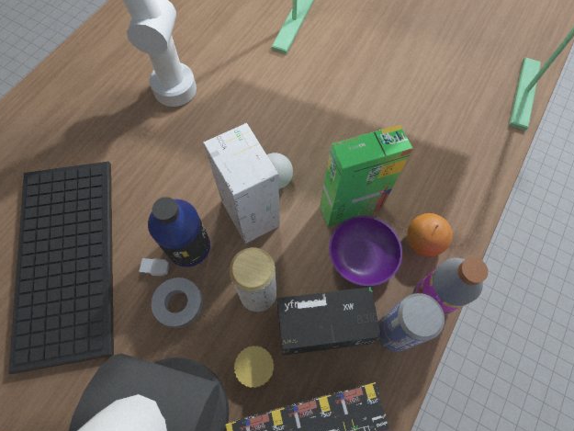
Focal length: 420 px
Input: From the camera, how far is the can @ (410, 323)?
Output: The can @ (410, 323) sits about 46.9 cm away.
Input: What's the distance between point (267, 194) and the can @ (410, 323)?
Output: ~23.0 cm
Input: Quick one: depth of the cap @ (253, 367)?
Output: Depth: 55.8 cm.
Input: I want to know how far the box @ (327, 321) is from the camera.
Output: The box @ (327, 321) sits about 53.0 cm away.
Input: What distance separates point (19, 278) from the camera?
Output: The depth is 60.9 cm.
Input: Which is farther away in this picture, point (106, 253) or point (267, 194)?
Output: Point (106, 253), I'd say.
